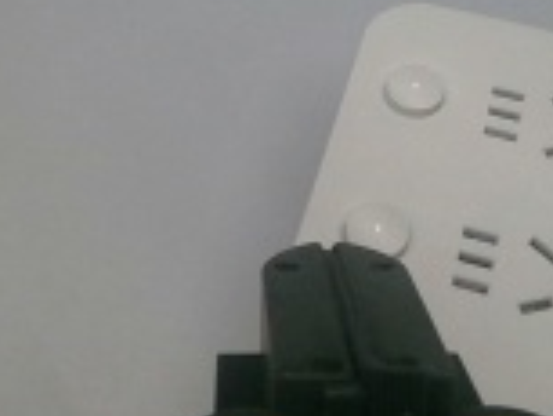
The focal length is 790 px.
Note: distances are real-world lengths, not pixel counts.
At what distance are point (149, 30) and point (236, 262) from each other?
3.42 inches

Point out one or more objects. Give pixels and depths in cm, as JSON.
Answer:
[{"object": "white power strip", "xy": [533, 189], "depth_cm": 18.4}]

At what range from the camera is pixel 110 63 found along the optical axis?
0.241 m

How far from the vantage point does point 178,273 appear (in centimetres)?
20.4

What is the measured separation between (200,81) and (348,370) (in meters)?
0.175

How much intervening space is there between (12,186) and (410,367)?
16.8 centimetres

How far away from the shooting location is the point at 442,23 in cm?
21.1

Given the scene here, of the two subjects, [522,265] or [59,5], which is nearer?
[522,265]

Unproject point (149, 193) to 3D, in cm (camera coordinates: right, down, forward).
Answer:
(-3.5, -0.4, 21.6)

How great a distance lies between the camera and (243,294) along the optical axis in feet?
0.661

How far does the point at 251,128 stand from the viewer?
23.0cm

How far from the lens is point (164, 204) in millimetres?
215

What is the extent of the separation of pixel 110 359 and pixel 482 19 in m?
0.130

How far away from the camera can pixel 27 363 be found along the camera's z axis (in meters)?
0.188

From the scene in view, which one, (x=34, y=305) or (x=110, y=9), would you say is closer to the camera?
(x=34, y=305)

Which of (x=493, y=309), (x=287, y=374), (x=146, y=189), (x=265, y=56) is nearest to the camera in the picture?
(x=287, y=374)

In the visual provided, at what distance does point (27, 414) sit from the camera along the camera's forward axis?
0.594 ft

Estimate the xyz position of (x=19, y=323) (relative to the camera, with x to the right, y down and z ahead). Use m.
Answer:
(-0.065, 0.029, 0.193)
